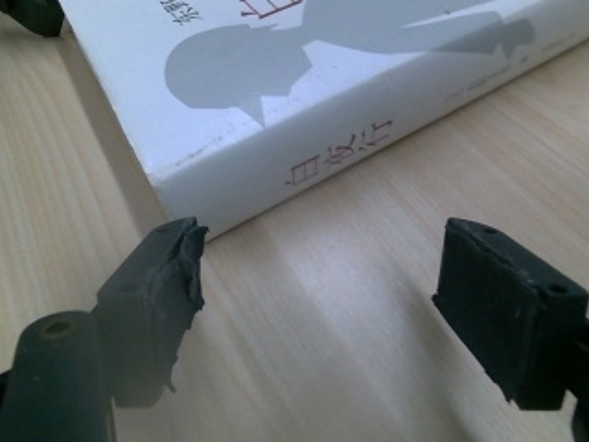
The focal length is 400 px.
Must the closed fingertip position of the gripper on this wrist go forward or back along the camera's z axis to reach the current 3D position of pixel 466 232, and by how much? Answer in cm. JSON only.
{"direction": "back", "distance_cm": 3.0}

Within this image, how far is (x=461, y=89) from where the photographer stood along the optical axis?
0.433 ft

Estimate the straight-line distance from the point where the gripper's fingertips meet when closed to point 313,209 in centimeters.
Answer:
2.5

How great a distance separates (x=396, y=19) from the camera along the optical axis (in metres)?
0.120

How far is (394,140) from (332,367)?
3.32 inches

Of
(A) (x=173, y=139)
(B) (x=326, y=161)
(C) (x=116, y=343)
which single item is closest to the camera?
(C) (x=116, y=343)

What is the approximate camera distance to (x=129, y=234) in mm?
133

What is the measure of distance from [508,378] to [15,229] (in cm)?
15.2

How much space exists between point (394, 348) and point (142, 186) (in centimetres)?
10.1

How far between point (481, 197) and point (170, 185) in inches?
3.93

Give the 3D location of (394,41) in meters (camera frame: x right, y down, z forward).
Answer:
(0.029, -0.052, 0.116)

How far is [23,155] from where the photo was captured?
0.154m

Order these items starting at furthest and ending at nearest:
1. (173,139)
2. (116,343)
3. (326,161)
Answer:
(326,161)
(173,139)
(116,343)

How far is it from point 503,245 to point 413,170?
68 mm

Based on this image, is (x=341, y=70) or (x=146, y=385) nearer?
(x=146, y=385)

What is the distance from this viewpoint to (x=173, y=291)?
75mm

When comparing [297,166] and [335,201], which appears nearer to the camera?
[297,166]

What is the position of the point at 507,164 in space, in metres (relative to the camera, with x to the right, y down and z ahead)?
(0.074, -0.020, 0.141)

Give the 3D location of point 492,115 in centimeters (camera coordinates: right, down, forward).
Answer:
(7.5, -4.0, 15.3)

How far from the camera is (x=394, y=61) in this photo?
0.370ft

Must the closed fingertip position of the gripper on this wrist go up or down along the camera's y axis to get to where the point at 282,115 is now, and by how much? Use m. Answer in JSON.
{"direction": "up", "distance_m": 0.034}

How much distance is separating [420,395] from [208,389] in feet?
0.183

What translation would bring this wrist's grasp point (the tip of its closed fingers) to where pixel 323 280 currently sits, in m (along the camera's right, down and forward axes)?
(0.003, 0.012, 0.009)

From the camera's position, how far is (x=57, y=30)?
0.617 feet

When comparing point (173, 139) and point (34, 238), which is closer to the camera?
point (173, 139)

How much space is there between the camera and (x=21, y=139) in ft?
0.522

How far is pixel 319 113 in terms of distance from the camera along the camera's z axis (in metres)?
0.107
